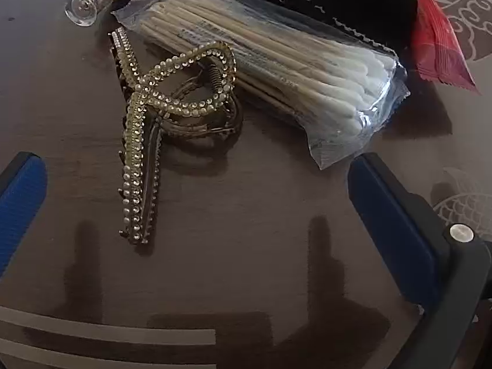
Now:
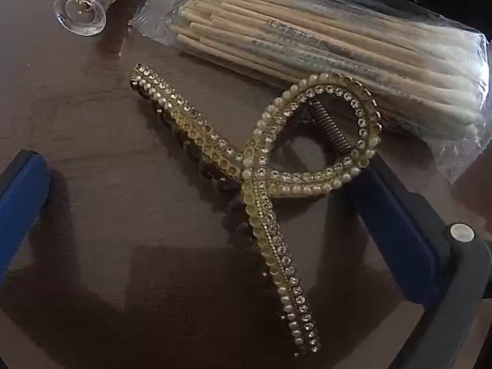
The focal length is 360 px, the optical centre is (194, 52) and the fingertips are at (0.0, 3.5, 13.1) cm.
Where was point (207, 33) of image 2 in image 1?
[163, 28]
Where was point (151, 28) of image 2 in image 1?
[126, 20]
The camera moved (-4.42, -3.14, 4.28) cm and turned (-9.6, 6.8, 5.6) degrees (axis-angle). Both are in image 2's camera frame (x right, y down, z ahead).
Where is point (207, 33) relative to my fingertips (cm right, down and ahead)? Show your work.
Same point in image 1: (163, 28)
Lens distortion: small
Corrected for the turn = (163, 28) rotated by (9.6, -6.8, -5.6) degrees = (113, -29)
Shift in x = 113 - 207 = -94 px
Pixels from centre = 113 - 194 = -81 px
Depth = (focal length · move right - pixels from centre · move ahead) / shift = (360 · (-4.42) - (-81) · 4.28) / (-94) = (-1591.2 - (-346.68)) / (-94) = -1244.52 / (-94) = 13.2 cm
Right of the camera = (x - centre x) · depth / focal length = (207 - 194) · 13.2 / 360 = 0.5 cm
Down from the camera = (y - centre y) · depth / focal length = (33 - 52) · 13.2 / 360 = -0.7 cm
Offset = (right, down, depth) - fingertips = (0.5, -0.7, 13.2) - (0.0, 3.5, 13.1) = (0.5, -4.2, 0.1) cm
Between the fingers? no
